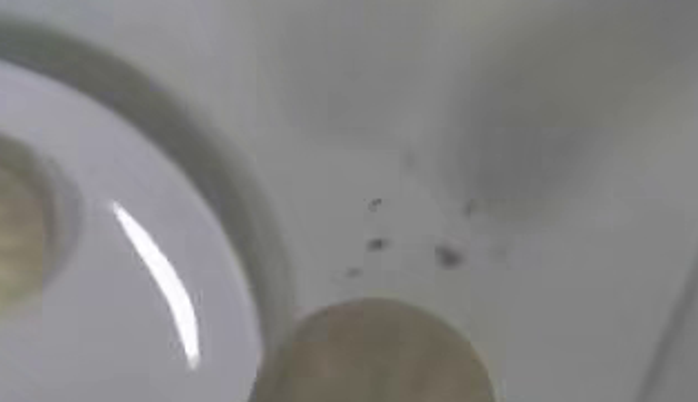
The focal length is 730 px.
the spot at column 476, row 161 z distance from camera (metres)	0.449
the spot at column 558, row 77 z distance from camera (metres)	0.457
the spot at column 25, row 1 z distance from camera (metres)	0.383
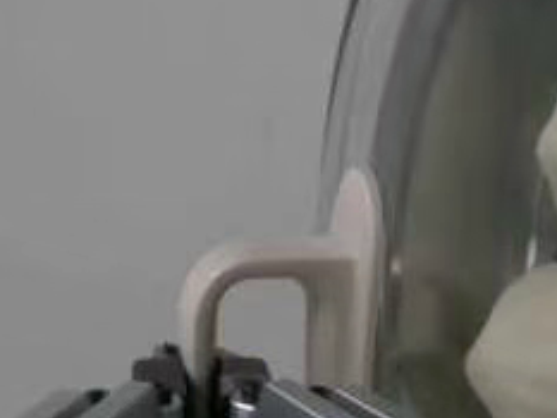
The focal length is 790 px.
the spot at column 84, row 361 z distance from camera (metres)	0.515
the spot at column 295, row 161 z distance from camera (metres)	0.522
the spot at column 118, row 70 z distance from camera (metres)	0.496
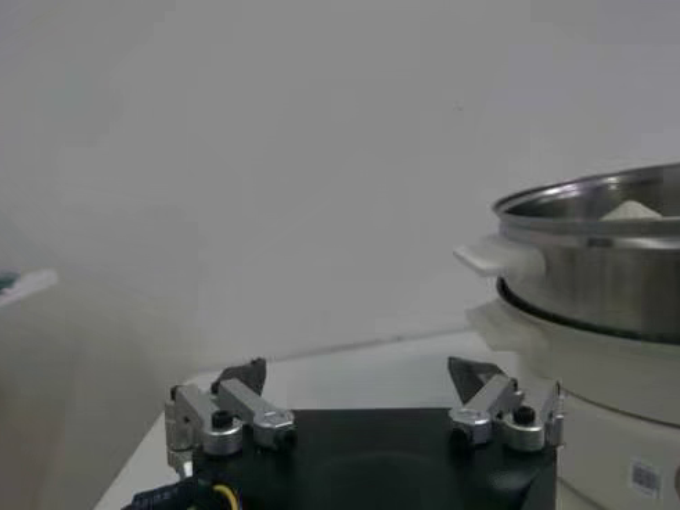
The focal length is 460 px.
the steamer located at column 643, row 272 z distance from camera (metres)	0.257
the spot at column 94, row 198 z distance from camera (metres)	0.669
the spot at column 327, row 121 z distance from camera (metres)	0.646
